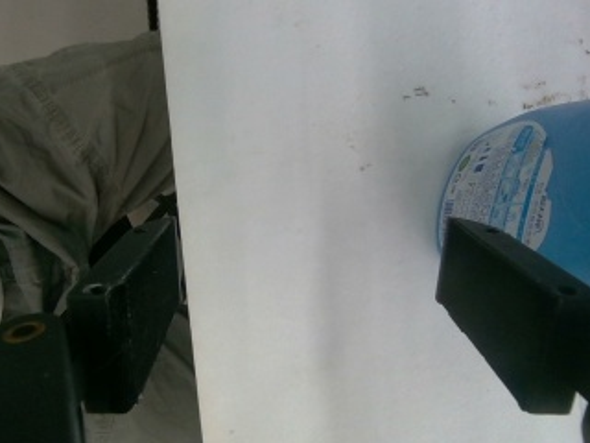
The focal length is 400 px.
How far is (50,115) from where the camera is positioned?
35.1 centimetres

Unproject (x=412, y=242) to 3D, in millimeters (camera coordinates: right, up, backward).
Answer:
(71, -13, -250)

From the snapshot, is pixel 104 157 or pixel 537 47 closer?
pixel 537 47

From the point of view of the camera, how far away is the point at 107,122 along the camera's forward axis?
1.189ft

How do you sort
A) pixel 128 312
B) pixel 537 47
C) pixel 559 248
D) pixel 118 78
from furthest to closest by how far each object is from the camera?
pixel 118 78
pixel 537 47
pixel 559 248
pixel 128 312

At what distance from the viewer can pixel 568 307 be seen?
71mm

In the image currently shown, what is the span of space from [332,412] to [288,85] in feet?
0.67

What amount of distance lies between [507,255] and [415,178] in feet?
0.56

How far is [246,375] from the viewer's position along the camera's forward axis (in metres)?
0.25

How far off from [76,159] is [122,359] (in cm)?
35.5

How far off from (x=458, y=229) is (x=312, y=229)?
14.9 cm

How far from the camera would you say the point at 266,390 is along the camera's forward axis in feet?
0.82

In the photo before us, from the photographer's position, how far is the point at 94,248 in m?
0.44

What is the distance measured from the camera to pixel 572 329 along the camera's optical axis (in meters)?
0.07

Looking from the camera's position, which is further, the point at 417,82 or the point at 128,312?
the point at 417,82

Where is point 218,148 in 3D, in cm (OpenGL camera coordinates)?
(-4.8, 4.6, -25.0)

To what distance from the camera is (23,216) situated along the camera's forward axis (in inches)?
13.92
